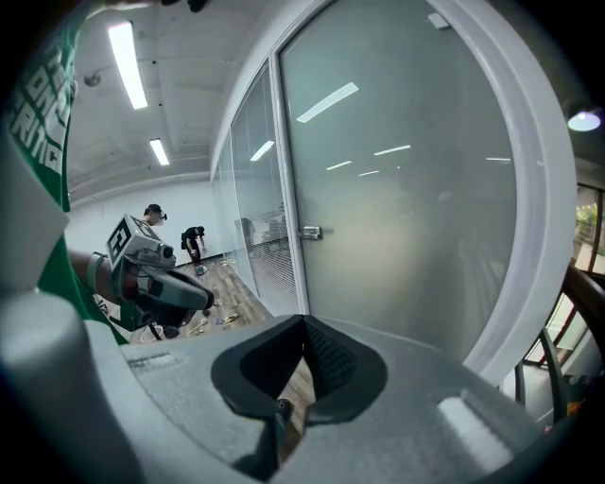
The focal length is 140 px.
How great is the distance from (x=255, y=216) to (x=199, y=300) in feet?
4.039

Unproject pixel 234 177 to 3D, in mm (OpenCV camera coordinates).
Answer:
(-852, -782, 1587)

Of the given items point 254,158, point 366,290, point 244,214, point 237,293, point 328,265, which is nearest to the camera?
point 366,290

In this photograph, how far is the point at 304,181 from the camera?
720 mm

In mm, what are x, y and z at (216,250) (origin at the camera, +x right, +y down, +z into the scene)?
(-2927, 314, 4338)

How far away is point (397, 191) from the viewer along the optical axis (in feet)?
1.299

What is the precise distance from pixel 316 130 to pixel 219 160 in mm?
2514

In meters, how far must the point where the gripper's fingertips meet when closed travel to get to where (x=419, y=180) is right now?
0.471

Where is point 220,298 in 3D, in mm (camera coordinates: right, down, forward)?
(-1347, 933, 2043)

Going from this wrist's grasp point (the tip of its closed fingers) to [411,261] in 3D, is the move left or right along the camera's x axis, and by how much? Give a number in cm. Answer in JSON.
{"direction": "right", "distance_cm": 35.8}

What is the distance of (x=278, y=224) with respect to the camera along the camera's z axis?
3.218 feet

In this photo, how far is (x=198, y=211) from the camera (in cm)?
385.8

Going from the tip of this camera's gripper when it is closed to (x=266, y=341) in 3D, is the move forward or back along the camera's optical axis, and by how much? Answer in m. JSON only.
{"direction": "back", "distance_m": 0.036}

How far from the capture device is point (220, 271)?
3.223 metres

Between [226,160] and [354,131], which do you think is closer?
[354,131]

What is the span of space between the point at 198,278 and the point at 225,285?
1065mm

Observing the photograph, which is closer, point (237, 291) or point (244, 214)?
point (244, 214)

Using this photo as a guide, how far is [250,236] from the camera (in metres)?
1.558

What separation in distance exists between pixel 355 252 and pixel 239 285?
2447 millimetres

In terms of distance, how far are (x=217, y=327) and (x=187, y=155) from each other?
4.747 meters

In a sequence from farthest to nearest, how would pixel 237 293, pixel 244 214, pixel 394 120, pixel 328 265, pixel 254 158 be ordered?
pixel 237 293 > pixel 244 214 > pixel 254 158 > pixel 328 265 > pixel 394 120

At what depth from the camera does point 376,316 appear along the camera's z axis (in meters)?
0.545

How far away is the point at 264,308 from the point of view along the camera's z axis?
174.4 centimetres

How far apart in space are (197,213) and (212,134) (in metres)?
2.357

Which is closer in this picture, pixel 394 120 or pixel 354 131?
pixel 394 120

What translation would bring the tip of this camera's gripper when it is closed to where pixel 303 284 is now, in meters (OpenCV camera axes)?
(0.006, 0.234, 0.817)

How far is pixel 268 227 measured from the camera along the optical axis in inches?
43.73
